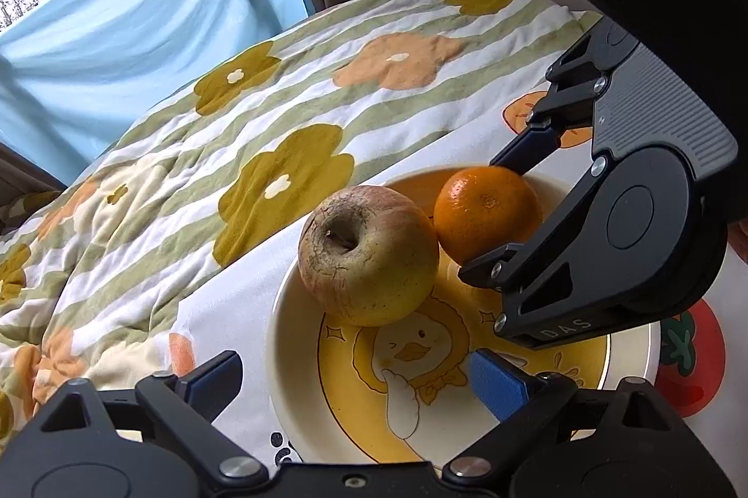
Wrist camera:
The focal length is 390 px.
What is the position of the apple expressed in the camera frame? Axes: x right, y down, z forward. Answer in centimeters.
0.6, -0.6, 17.5
